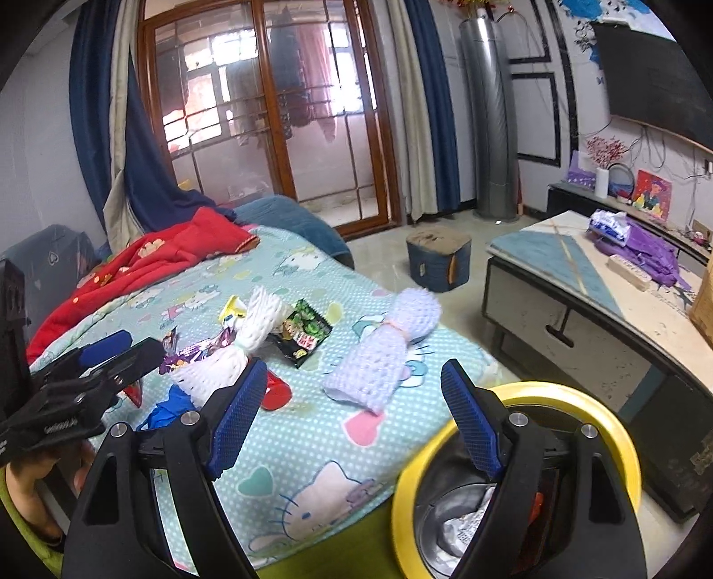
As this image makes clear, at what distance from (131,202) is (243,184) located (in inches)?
32.79

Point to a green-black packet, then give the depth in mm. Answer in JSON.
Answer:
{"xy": [305, 332], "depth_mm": 294}

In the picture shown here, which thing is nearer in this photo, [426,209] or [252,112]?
[252,112]

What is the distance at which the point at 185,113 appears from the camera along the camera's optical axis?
126.3cm

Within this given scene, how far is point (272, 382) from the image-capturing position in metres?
0.222

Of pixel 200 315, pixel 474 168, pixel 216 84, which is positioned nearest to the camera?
pixel 200 315

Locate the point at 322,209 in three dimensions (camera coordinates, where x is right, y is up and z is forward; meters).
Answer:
(-0.244, 0.648, 2.041)

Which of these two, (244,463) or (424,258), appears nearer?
(244,463)

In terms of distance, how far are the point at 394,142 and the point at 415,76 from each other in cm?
57.1

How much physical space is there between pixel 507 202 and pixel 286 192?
1.758 meters

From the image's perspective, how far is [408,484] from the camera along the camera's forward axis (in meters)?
0.197

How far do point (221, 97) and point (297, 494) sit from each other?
2.049 m

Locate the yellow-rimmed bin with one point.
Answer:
[614, 441]

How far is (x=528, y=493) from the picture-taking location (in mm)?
43

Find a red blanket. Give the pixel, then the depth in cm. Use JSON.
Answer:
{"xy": [147, 263], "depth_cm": 53.4}

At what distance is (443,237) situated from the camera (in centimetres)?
128.8

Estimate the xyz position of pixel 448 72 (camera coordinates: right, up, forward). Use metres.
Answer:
(0.767, 1.804, 1.600)

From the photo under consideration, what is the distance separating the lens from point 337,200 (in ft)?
6.749

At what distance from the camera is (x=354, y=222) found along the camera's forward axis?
214.6cm

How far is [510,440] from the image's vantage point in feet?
0.214
